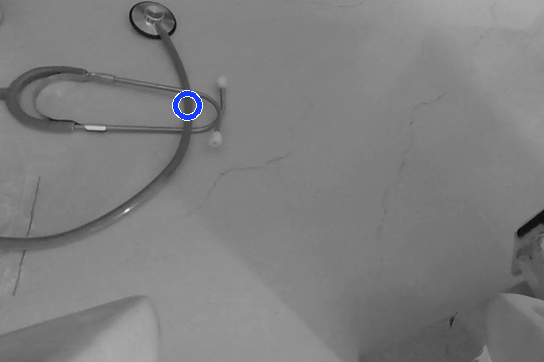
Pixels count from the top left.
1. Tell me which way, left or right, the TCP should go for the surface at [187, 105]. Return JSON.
{"estimate": "left"}
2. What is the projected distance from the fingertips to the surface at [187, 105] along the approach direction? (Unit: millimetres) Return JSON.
{"estimate_mm": 295}
